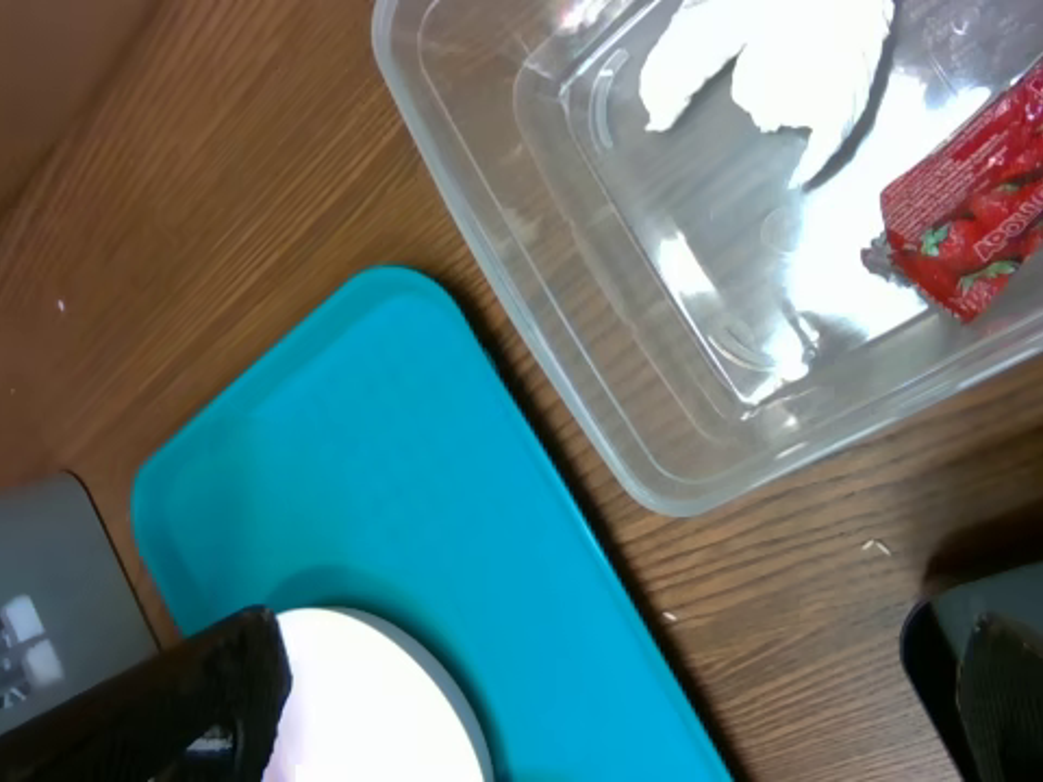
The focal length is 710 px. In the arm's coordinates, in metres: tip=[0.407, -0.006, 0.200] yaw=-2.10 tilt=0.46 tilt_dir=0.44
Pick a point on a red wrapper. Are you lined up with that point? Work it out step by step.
Red wrapper: pixel (976, 205)
Going straight down, the gripper lands at: (769, 451)
Gap right in the picture ≈ 0.050 m
Gap up in the picture ≈ 0.069 m
Picture right, in the arm's axes = (cos(yaw), sin(yaw)) = (cos(-2.10), sin(-2.10)) = (-0.505, -0.863)
Picture up, in the arm's axes = (-sin(yaw), cos(yaw)) = (0.863, -0.505)
Move = gap right · picture right + gap up · picture up = 0.050 · (-0.505, -0.863) + 0.069 · (0.863, -0.505) = (0.034, -0.078) m
Target = tip + move = (0.407, -0.006) + (0.034, -0.078) = (0.441, -0.084) m
Length of the move = √(0.034² + (-0.078)²) = 0.085 m
Lined up (within 0.02 m)? 0.085 ≥ 0.02, so no
